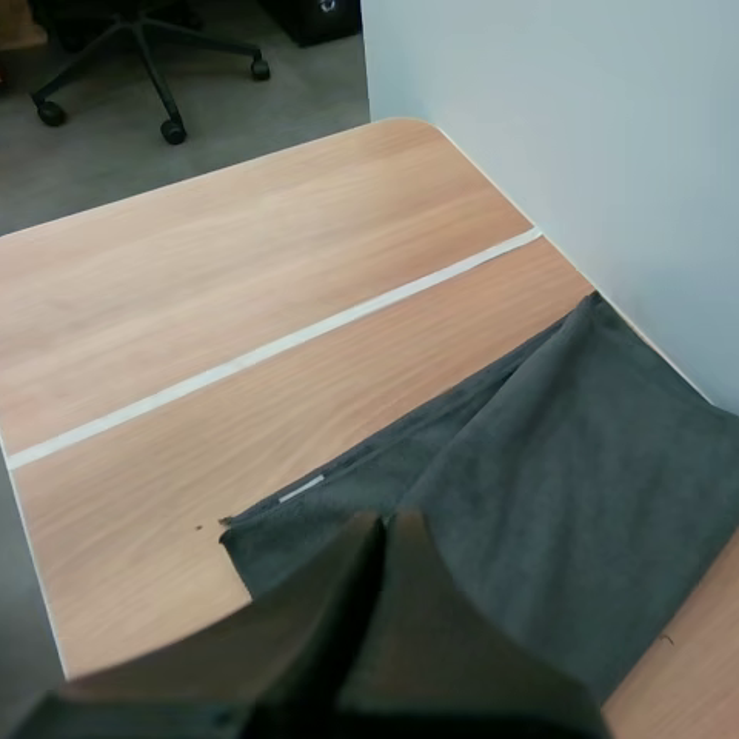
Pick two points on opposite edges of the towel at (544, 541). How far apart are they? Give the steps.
Actual size ≈ 21.9 cm
Endpoints: (396, 421), (658, 634)
Apparent size = √((658 − 396)² + (634 − 421)²) = 338 px
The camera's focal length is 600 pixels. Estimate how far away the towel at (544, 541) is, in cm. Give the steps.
Depth = focal length × actual size ÷ apparent size = 600 × 21.9 ÷ 338 = 38.9 cm
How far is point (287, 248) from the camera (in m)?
0.517
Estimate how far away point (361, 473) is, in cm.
40.4
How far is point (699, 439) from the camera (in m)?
0.435
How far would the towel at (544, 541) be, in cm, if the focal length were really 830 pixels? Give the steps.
Depth = focal length × actual size ÷ apparent size = 830 × 21.9 ÷ 338 = 53.8 cm
